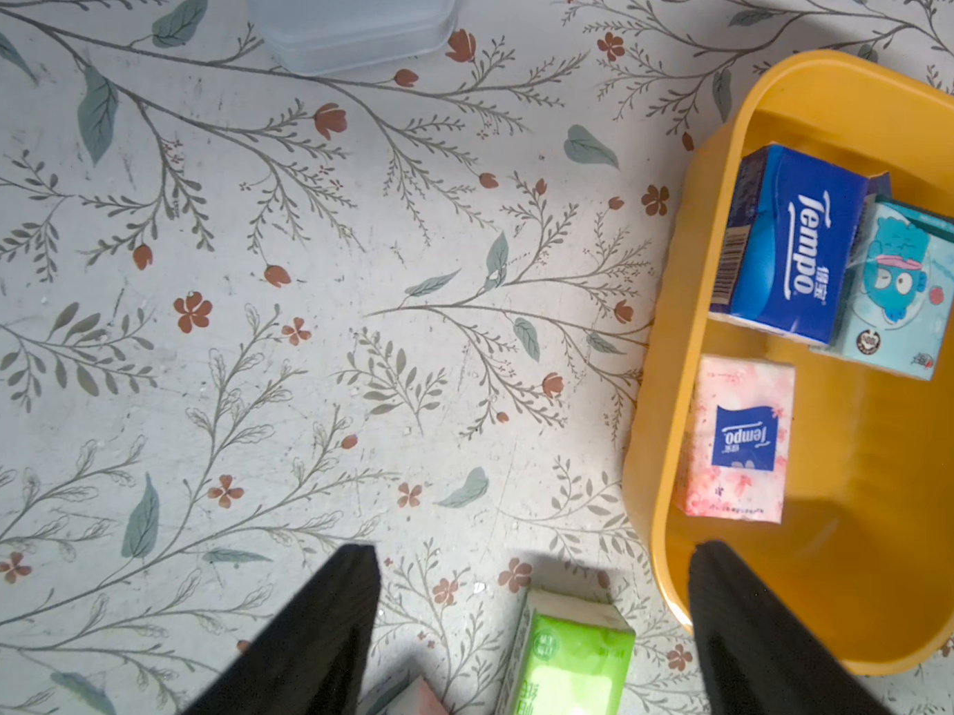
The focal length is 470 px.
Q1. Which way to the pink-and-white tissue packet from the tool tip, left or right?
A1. right

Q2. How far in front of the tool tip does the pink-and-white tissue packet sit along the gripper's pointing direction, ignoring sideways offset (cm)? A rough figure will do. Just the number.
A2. 11

